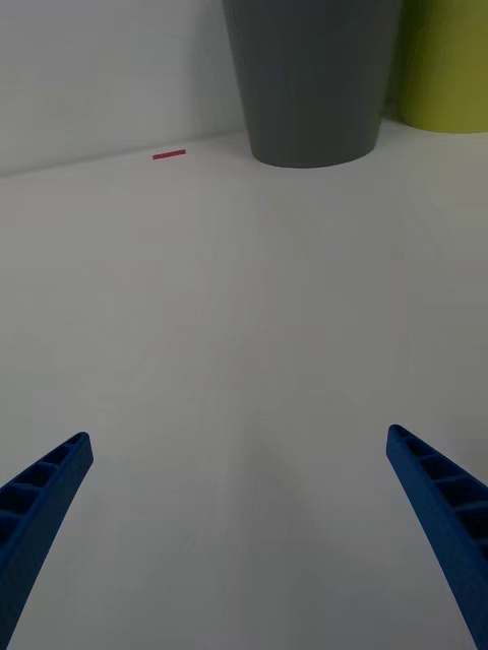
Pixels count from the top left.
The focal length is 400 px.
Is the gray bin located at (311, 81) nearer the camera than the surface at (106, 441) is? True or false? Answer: false
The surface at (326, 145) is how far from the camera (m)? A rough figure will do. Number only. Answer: 0.44
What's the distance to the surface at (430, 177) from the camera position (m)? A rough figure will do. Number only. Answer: 0.40
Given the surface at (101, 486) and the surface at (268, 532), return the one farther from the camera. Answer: surface at (101, 486)
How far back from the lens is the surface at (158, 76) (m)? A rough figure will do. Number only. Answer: 0.52
